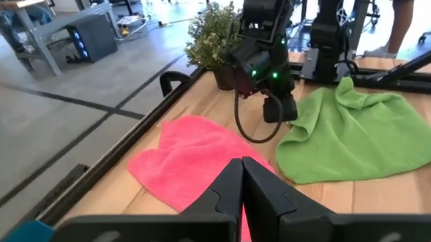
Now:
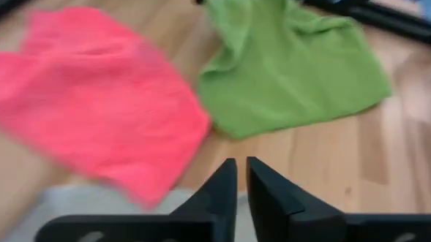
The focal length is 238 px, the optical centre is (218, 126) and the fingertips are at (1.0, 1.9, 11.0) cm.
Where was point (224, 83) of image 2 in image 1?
[294, 150]
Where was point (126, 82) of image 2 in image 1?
[222, 160]
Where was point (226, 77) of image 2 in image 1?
[296, 146]
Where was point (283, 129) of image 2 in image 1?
[342, 181]
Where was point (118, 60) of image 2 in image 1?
[217, 147]
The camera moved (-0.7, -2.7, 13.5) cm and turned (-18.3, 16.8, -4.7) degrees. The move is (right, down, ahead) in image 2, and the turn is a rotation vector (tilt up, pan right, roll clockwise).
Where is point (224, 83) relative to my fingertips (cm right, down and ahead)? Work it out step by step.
In image 1: (294, 150)
Lens distortion: small
With the camera's turn undone = (294, 150) rotated by (18.3, -16.8, 4.7) degrees = (223, 76)
Shift in y = 76 - 83 = -7 px, too small to triangulate
Estimated depth ≈ 34.2 cm
Right of the camera = (x - centre x) × depth / focal length = (224 - 218) × 34.2 / 238 = 0.9 cm
Down from the camera = (y - centre y) × depth / focal length = (83 - 126) × 34.2 / 238 = -6.2 cm
From the fingertips = (right, down, depth) - fingertips = (0.9, -6.2, 34.2) - (1.0, 1.9, 11.0) = (-0.1, -8.1, 23.2) cm
Is that point where the fingertips would close? no
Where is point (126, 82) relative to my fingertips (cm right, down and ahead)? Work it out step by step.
In image 1: (222, 160)
Lens distortion: small
With the camera's turn undone = (222, 160) rotated by (18.3, -16.8, 4.7) degrees = (150, 80)
Shift in x = 150 - 126 = 24 px
Pixels from centre = 150 - 218 = -68 px
Depth = (focal length × move right - pixels from centre × move ahead) / shift = (238 × (-0.7) - (-68) × 13.5) / 24 = (-166.6 - (-918)) / 24 = 751.4 / 24 = 31.3 cm
Right of the camera ≈ -12.2 cm
Down from the camera ≈ -5.9 cm
From the fingertips = (right, down, depth) - fingertips = (-12.2, -5.9, 31.3) - (1.0, 1.9, 11.0) = (-13.2, -7.8, 20.3) cm
Is that point where the fingertips would close? no
